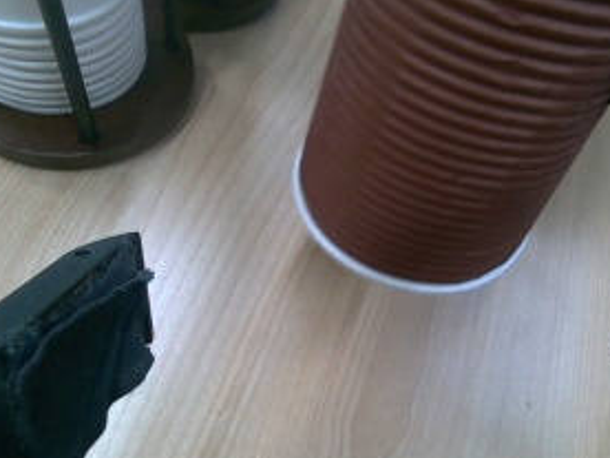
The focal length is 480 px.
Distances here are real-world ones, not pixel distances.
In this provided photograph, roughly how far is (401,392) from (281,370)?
0.05 metres

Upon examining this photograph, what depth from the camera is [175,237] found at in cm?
20.7

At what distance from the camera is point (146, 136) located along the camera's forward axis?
0.709 feet

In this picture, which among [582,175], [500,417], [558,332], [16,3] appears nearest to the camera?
[16,3]

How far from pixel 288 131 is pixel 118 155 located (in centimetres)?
8.1

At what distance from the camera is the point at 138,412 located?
174 millimetres

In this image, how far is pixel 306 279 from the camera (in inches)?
8.27

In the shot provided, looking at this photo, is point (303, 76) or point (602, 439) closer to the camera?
point (602, 439)

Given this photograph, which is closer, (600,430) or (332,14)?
(600,430)

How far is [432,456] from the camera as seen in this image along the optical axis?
18.6 cm

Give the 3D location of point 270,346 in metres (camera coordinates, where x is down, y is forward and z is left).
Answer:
(0.047, 0.194, 0.013)

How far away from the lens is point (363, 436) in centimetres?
18.4

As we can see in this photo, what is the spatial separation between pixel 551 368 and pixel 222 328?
15.0 centimetres

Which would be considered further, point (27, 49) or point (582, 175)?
point (582, 175)

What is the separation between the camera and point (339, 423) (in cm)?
18.5

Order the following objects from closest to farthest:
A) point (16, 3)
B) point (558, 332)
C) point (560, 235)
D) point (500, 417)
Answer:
point (16, 3)
point (500, 417)
point (558, 332)
point (560, 235)

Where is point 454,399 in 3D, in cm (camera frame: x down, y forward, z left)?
(7.2, 19.8, -6.4)

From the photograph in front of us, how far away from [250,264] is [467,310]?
10.2 cm

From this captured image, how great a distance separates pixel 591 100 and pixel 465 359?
0.439 feet

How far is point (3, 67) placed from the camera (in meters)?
0.19

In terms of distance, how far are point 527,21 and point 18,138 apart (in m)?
0.19

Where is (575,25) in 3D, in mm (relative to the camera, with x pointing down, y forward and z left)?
(-40, 92, -53)

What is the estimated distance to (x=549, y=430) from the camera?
0.654ft
